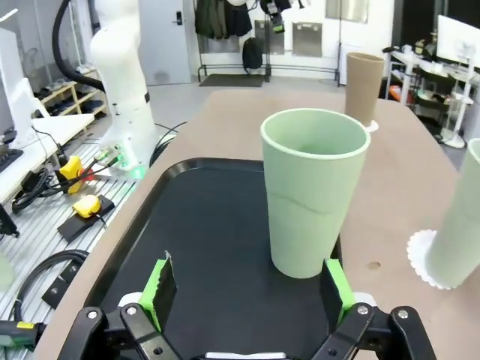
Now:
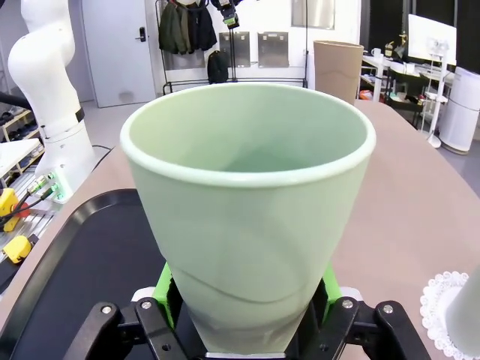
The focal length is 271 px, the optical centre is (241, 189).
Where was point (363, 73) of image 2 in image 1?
[393, 68]
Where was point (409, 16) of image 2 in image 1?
[440, 17]
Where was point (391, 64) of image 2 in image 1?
[421, 62]
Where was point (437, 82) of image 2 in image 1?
[464, 83]
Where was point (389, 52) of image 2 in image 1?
[420, 50]
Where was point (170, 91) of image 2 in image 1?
[205, 75]
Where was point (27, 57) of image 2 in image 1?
[108, 46]
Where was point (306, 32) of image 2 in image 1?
[339, 24]
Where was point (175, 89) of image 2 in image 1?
[210, 73]
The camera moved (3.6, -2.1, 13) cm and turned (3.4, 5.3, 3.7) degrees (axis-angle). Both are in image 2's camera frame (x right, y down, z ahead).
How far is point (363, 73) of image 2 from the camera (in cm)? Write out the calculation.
Match in image 1: (393, 68)
Lens distortion: too large to triangulate
Depth by eye ≈ 278.9 cm
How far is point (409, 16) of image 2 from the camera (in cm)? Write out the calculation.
Match in image 1: (440, 17)
Lens distortion: too large to triangulate
Depth by eye ≈ 173.9 cm
